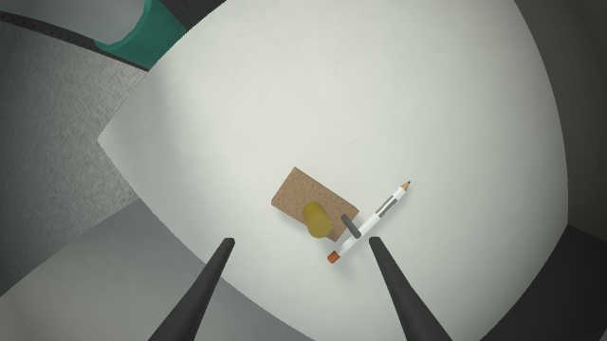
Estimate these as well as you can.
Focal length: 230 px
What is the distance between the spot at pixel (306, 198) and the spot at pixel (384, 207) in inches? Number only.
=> 4
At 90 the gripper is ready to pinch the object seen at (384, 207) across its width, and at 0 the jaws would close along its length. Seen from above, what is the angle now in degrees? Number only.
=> 44
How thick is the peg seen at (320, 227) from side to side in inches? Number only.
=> 1
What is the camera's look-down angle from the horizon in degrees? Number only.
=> 77
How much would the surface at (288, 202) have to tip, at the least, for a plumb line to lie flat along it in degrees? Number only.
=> 90
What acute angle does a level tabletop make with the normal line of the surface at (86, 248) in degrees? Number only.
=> 0
